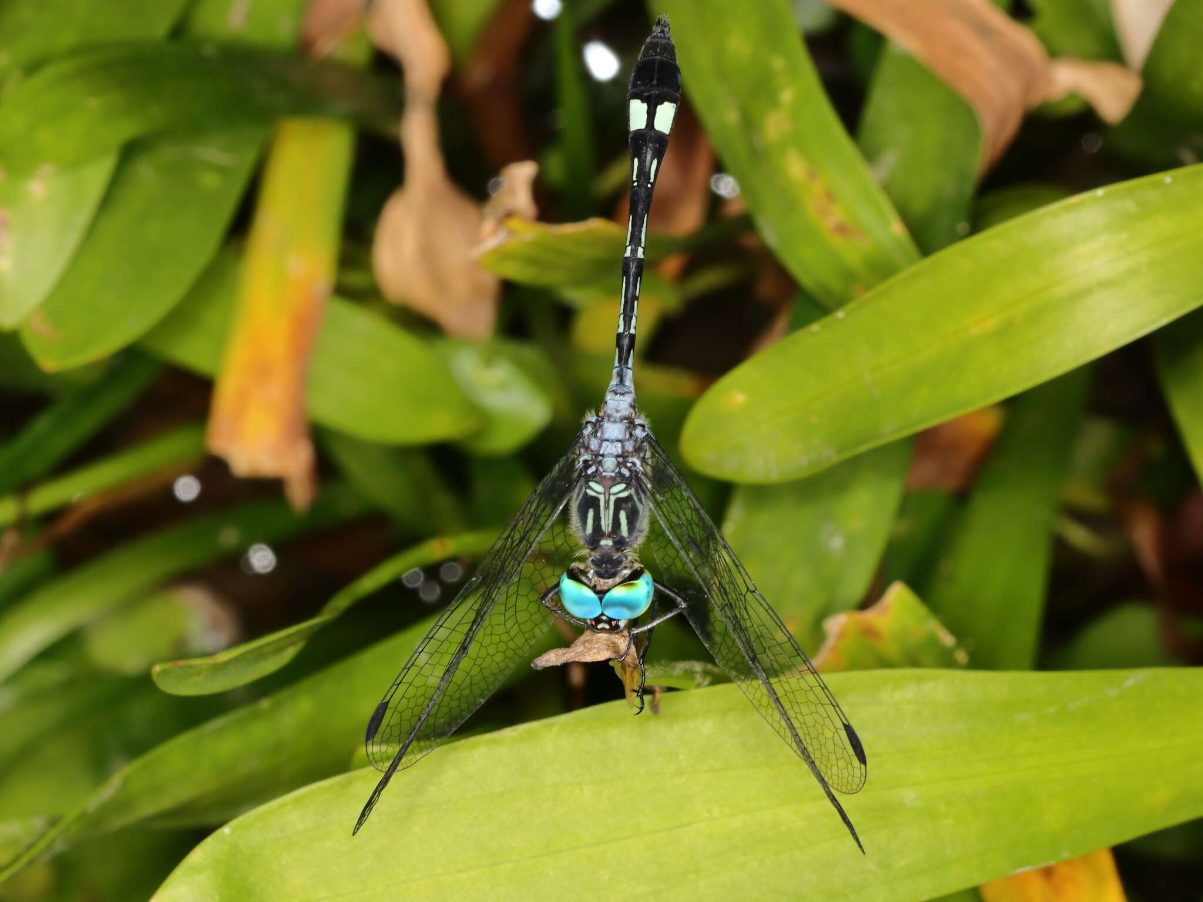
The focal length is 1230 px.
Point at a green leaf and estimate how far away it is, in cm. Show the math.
Position in the image: (299, 633)
Edge pixels: (165, 690), (492, 529)
Apparent size = sqrt((492 - 165)^2 + (690 - 529)^2) = 364 px
Actual size ≈ 2.2 cm
Distance = focal length * actual size / apparent size = 1230 * 2.2 / 364 = 7.4 cm
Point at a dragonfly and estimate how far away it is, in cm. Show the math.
Position in the image: (618, 551)
Edge pixels: (642, 683), (661, 22)
Apparent size = sqrt((661 - 642)^2 + (683 - 22)^2) = 661 px
Actual size ≈ 4.3 cm
Distance = focal length * actual size / apparent size = 1230 * 4.3 / 661 = 8.0 cm
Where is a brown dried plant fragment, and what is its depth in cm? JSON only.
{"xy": [597, 652], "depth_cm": 7.2}
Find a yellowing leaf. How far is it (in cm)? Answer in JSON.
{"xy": [889, 636], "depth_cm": 7.7}
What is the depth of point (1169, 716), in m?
0.07
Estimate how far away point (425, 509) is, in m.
0.10
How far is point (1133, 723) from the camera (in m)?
0.07
